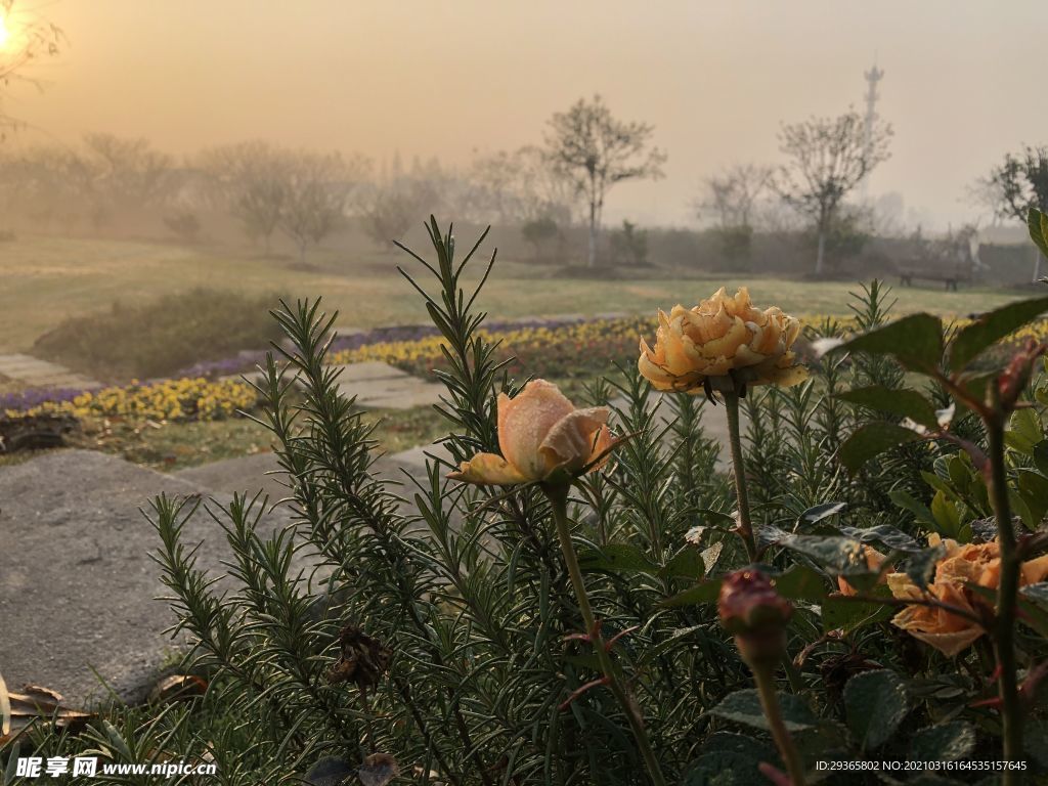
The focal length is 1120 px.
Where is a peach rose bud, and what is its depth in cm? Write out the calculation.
Location: (539, 438)
Endpoints: (447, 476), (607, 416)
Size in pixels = sqrt((607 - 447)**2 + (476 - 416)**2) = 171 px
Real size ~ 7.5 cm
Depth = focal length * real size / size in pixels = 1120 * 7.5 / 171 = 49.1 cm
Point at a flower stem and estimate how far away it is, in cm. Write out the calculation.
Location: (739, 474)
Endpoints: (729, 392), (751, 560)
Size in pixels = sqrt((751 - 729)**2 + (560 - 392)**2) = 169 px
Real size ~ 8.8 cm
Depth = focal length * real size / size in pixels = 1120 * 8.8 / 169 = 58.3 cm
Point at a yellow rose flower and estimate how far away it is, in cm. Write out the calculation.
Location: (722, 346)
Endpoints: (642, 350), (794, 340)
Size in pixels = sqrt((794 - 642)**2 + (350 - 340)**2) = 152 px
Real size ~ 8.3 cm
Depth = focal length * real size / size in pixels = 1120 * 8.3 / 152 = 61.2 cm
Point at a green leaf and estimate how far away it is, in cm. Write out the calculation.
Location: (754, 713)
Endpoints: (710, 709), (818, 717)
Size in pixels = sqrt((818 - 710)**2 + (717 - 709)**2) = 108 px
Real size ~ 4.5 cm
Depth = focal length * real size / size in pixels = 1120 * 4.5 / 108 = 46.7 cm
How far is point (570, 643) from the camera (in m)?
0.590
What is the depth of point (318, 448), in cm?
68.2
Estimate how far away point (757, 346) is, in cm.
59.8
